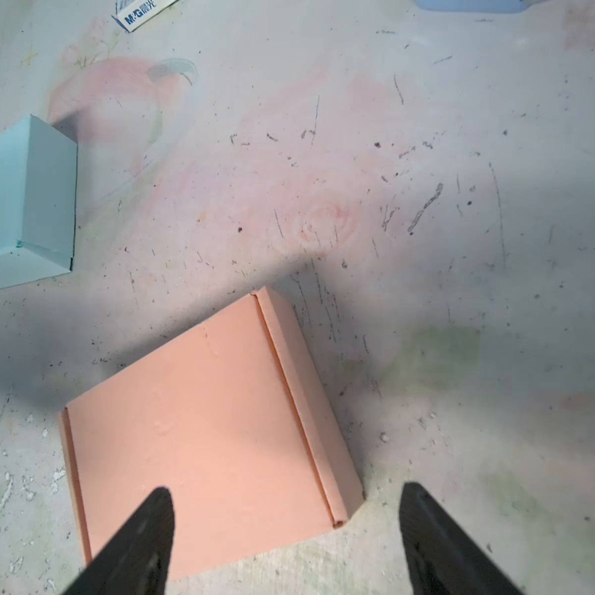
TCP approach offset of the box at (212, 422) (cm) = 6
lateral move to align with the box at (212, 422) (cm; use signs: + is right) = -3
